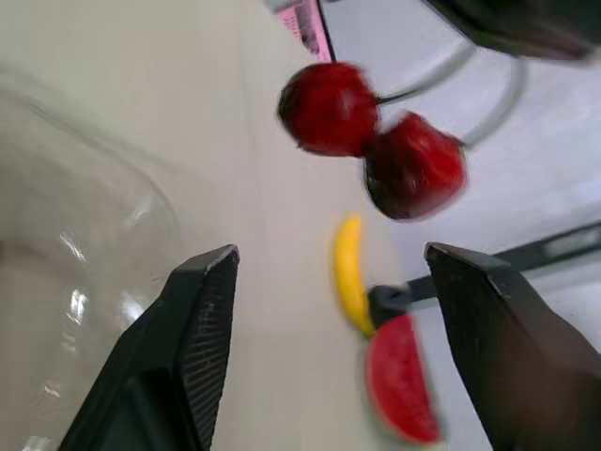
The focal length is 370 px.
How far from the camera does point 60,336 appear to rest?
193 mm

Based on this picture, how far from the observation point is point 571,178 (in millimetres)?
681

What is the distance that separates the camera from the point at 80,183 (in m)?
0.234

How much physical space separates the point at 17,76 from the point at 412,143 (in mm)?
255

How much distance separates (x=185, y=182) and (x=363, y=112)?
24.2cm

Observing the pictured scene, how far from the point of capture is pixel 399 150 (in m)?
0.097

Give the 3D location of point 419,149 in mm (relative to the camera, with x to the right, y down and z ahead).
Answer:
(30, -20, 95)

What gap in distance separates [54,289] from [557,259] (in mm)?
734

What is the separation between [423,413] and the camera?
1.265 feet

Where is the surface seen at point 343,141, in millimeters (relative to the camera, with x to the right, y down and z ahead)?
(12, -24, 103)

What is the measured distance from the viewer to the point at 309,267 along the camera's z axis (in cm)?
42.7

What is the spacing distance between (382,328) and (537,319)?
1.348ft

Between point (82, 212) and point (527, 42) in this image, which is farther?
point (82, 212)

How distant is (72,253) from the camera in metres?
0.214

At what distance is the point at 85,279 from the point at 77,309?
18mm

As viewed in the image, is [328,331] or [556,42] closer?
[556,42]

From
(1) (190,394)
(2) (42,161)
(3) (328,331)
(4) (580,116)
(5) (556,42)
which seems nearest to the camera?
(1) (190,394)

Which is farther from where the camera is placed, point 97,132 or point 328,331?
point 328,331

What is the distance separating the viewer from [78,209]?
0.225 m

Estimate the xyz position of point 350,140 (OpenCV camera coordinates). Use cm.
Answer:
(1.4, -2.4, 10.3)

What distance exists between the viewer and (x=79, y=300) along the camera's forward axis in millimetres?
207

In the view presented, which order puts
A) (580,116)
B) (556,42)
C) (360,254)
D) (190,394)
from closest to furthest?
(190,394) → (556,42) → (360,254) → (580,116)

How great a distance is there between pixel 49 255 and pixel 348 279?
327 mm
